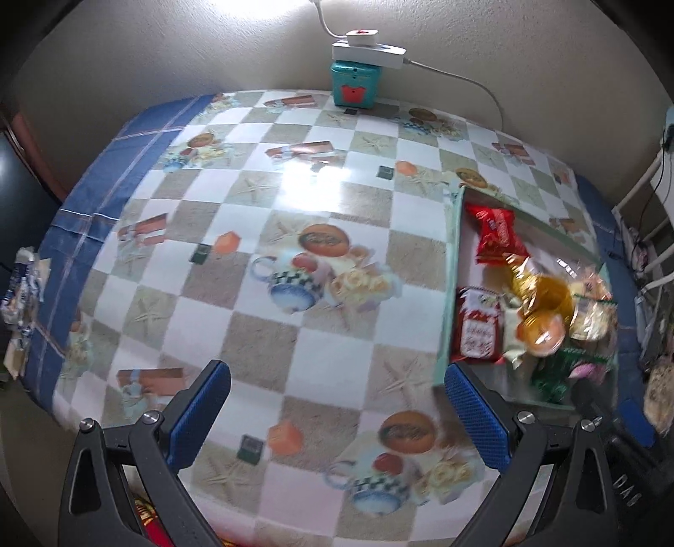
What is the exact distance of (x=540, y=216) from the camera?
29.5 centimetres

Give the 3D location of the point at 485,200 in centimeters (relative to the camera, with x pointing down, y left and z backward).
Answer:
(-11.0, -18.3, -26.5)

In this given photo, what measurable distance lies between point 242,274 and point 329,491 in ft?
0.706

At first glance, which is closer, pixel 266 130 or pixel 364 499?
pixel 364 499

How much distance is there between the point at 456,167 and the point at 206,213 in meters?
0.346

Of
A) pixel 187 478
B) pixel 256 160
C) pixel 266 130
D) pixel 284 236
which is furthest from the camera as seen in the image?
pixel 266 130

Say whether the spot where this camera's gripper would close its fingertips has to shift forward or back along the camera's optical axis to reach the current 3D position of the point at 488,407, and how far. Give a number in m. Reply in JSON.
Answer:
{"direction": "back", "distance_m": 0.058}

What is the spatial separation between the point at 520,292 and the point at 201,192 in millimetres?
380

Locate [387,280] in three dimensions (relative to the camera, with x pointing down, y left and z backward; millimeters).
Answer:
(-9, -50, -246)

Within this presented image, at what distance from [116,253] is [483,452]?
0.403 metres

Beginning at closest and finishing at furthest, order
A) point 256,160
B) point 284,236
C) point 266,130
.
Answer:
point 284,236 < point 256,160 < point 266,130

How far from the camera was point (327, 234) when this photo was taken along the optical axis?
0.265m

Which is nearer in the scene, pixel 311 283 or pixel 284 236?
pixel 311 283

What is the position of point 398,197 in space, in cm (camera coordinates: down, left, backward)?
(-10.9, -7.5, -28.8)

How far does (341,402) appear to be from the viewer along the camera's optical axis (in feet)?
0.662

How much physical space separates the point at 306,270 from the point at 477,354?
0.174 meters

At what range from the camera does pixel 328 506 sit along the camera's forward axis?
160 millimetres

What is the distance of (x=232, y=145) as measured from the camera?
326 mm

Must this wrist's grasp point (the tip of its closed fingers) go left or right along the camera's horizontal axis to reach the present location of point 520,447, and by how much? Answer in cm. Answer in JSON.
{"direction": "right", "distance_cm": 5.4}

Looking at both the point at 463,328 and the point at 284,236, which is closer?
the point at 463,328

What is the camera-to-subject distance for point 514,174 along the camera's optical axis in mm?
329

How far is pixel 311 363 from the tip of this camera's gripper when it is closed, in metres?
0.090

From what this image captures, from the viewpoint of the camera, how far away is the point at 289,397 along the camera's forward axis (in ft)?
0.661

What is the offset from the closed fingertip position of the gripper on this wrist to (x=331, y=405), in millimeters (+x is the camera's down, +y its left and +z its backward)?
(61, 3, -70)

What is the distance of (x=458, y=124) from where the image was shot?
1.212 feet

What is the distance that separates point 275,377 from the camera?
20.8cm

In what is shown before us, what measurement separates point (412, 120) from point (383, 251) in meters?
0.294
